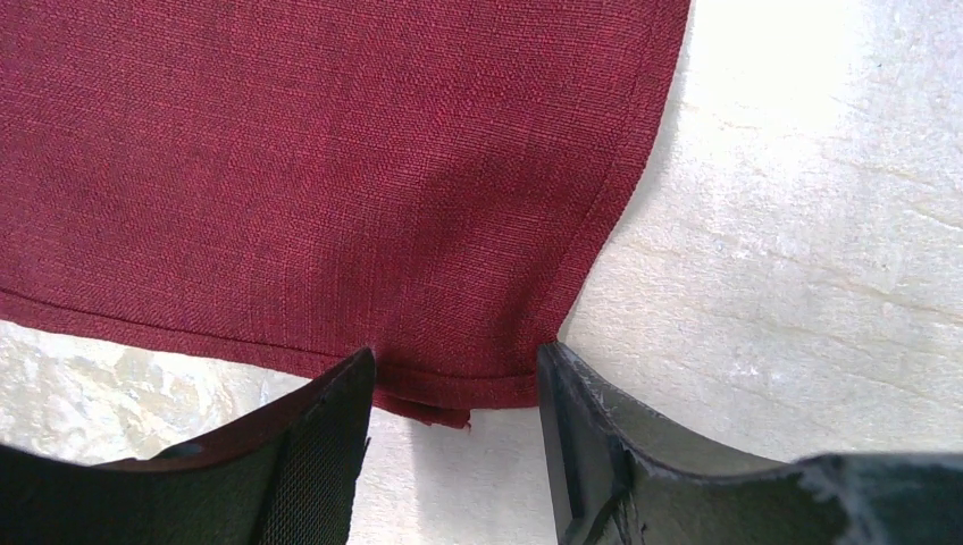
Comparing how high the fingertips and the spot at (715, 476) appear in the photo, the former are higher.
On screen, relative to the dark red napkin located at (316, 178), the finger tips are lower.
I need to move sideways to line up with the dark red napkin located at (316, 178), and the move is 4.4 cm left.
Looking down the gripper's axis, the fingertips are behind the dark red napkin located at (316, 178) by 3.9 cm.
